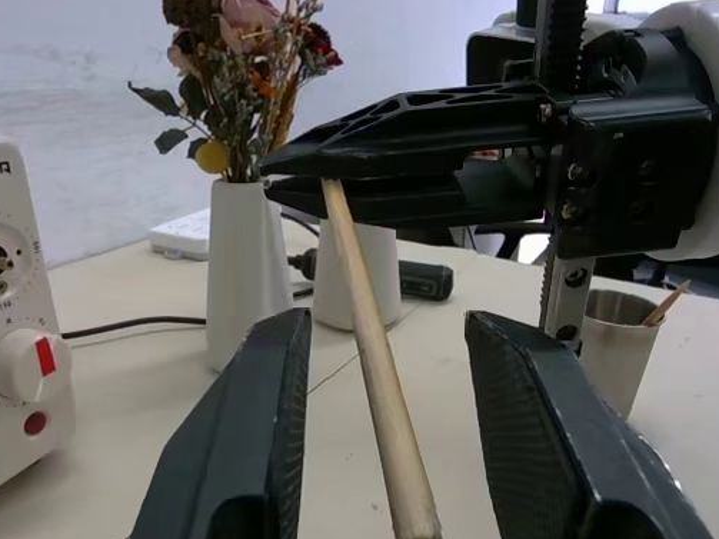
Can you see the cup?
yes
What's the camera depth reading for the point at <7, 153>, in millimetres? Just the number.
265
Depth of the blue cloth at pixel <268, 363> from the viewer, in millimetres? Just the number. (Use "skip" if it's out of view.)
skip
